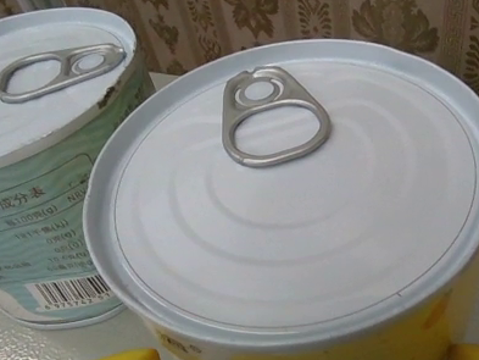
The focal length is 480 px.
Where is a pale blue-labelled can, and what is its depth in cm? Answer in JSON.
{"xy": [15, 101], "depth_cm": 11.5}
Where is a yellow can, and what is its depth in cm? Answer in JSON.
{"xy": [290, 209], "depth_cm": 8.0}
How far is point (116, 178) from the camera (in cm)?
9.1
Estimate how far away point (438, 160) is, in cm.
8.1
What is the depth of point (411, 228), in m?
0.07
